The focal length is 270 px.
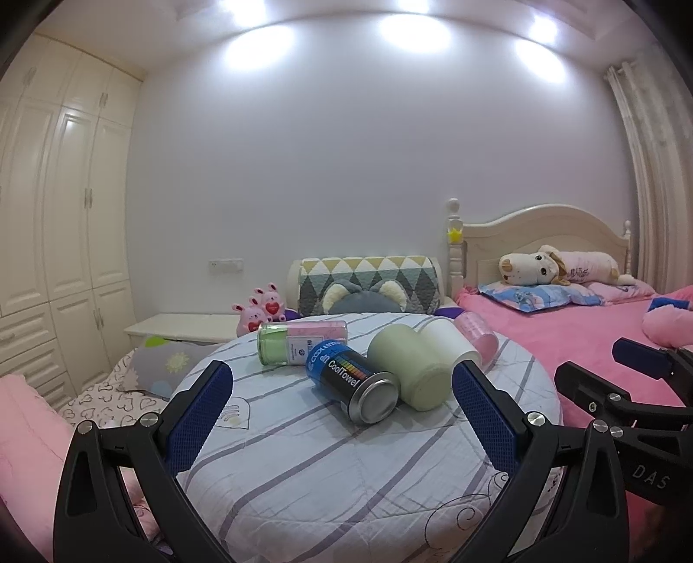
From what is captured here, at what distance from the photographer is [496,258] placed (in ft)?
4.241

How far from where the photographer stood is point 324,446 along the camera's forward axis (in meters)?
0.218

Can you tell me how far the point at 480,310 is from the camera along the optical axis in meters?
1.069

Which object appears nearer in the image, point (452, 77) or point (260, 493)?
point (260, 493)

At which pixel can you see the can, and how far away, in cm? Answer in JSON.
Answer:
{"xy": [353, 380], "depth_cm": 24.8}

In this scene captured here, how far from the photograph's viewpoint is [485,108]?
3.785 ft

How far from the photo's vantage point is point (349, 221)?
4.496 ft

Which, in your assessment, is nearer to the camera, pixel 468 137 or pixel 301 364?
pixel 301 364

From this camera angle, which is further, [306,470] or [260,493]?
[306,470]

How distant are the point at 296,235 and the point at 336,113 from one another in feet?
2.380

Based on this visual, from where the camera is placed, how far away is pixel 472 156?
1.231 meters

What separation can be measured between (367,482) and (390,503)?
2.8 cm

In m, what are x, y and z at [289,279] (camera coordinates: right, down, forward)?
(-0.252, -0.026, 1.310)

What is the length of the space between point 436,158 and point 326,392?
53.88 inches

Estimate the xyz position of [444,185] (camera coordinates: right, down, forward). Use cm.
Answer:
(55.3, -53.2, 128.2)

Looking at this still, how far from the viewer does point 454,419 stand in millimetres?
241

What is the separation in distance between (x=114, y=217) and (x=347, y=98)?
180.0 cm

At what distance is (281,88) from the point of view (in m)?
1.247
